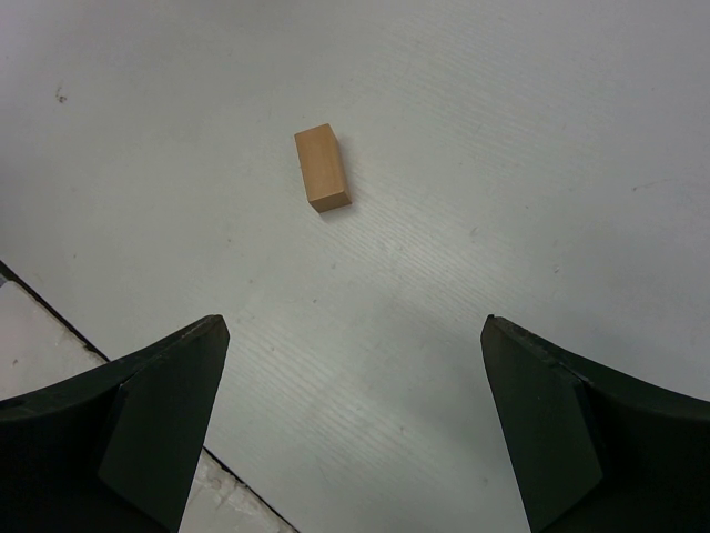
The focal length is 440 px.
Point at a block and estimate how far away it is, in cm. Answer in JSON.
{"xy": [316, 143], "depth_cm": 28.4}
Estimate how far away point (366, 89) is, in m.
0.311
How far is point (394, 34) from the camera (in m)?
0.315
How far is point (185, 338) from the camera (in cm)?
11.8
